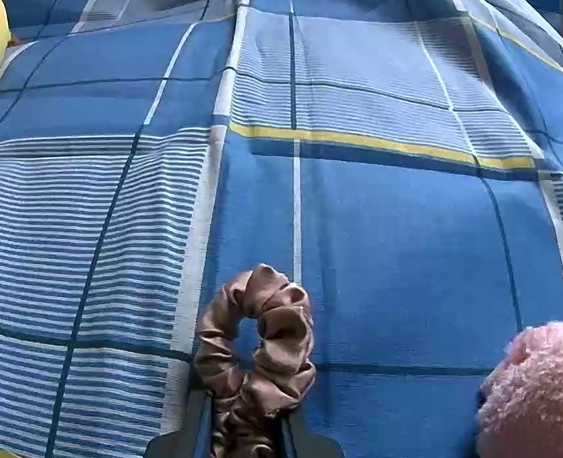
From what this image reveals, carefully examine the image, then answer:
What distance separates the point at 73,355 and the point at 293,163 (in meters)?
0.120

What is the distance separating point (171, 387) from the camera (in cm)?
11.4

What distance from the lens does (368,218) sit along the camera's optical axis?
0.164 m

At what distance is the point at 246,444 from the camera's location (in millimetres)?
100

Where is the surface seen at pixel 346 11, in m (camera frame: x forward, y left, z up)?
(0.291, -0.055, 0.176)

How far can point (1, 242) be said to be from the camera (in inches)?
5.58

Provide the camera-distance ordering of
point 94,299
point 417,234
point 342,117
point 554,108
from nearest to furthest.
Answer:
point 94,299, point 417,234, point 342,117, point 554,108

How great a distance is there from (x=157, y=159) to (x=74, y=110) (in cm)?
7.2

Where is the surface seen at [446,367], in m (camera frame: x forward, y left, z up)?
(0.128, -0.059, -0.046)

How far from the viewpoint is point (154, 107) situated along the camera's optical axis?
0.652 ft

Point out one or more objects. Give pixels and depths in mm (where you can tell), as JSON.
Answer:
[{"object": "brown satin scrunchie", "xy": [252, 363]}, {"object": "blue plaid bedspread", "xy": [384, 205], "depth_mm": 170}]

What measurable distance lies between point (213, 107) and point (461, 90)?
0.158 metres

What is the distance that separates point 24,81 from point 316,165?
0.655 ft

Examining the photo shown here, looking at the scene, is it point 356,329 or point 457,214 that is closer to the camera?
point 356,329

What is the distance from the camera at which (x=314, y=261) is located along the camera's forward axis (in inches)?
5.89

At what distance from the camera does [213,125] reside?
0.610ft

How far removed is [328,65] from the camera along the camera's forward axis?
23.5 cm

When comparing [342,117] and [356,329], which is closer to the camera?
[356,329]
